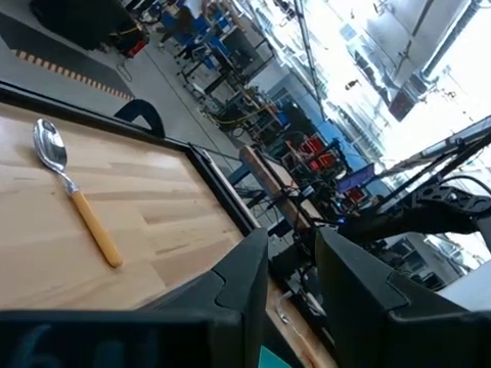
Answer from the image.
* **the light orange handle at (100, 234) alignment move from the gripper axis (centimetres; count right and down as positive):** -19.2, 11.8
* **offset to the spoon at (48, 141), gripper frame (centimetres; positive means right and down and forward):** -26.0, 2.5, 27.4
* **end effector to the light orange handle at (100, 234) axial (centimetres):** 22.6
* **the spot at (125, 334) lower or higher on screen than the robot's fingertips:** lower
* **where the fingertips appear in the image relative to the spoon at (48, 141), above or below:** below
